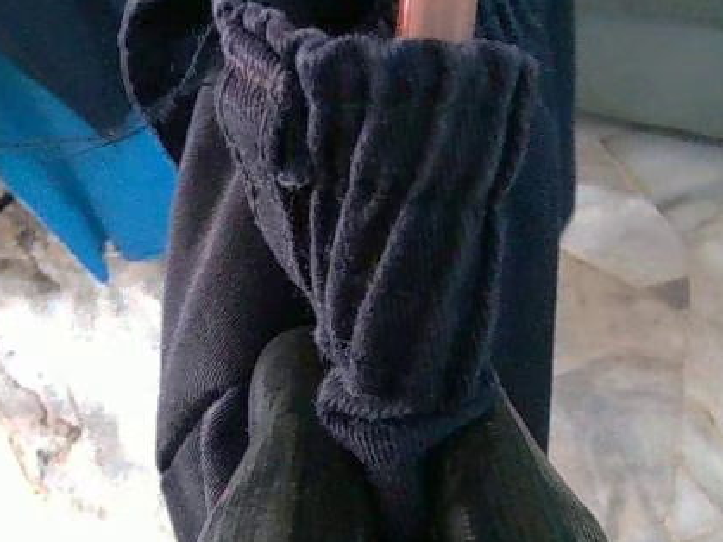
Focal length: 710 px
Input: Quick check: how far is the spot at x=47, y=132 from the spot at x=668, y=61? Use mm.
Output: 773
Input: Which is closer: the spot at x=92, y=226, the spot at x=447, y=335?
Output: spot at x=447, y=335
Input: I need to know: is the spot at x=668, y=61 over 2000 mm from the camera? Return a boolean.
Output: False
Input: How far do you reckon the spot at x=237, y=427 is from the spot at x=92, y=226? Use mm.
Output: 925
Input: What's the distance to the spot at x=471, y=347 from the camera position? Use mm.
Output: 62
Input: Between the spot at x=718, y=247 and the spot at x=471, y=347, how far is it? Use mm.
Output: 980
